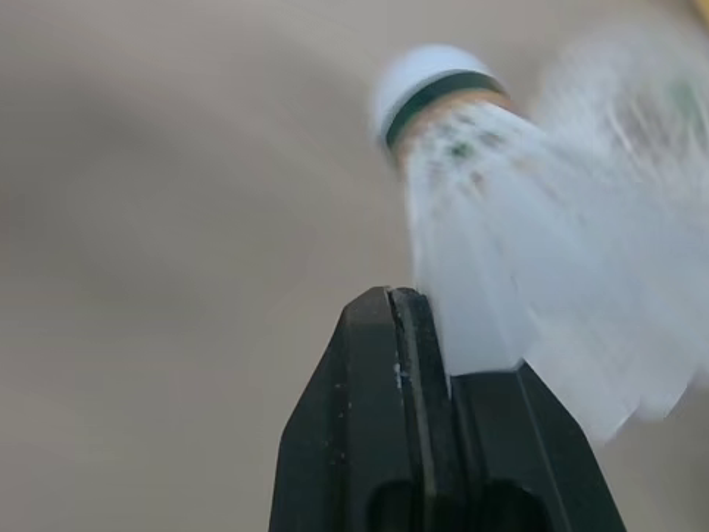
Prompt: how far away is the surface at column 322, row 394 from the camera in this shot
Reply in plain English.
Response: Looking through the camera, the surface at column 322, row 394 is about 6.9 centimeters away.

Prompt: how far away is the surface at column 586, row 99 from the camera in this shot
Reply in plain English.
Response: Looking through the camera, the surface at column 586, row 99 is about 18.7 centimeters away.

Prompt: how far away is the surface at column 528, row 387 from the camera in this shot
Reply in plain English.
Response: Looking through the camera, the surface at column 528, row 387 is about 6.6 centimeters away.

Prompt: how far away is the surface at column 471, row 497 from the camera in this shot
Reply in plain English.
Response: Looking through the camera, the surface at column 471, row 497 is about 5.8 centimeters away.

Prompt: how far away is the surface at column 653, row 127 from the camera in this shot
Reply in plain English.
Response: Looking through the camera, the surface at column 653, row 127 is about 18.0 centimeters away.

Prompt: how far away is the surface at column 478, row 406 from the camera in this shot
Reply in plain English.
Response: Looking through the camera, the surface at column 478, row 406 is about 6.3 centimeters away.

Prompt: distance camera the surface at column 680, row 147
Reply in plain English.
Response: From where the picture was taken, the surface at column 680, row 147 is about 17.8 centimeters away.

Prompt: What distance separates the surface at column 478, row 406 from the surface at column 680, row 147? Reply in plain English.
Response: A straight line from the surface at column 478, row 406 to the surface at column 680, row 147 would be 15.5 centimeters long.

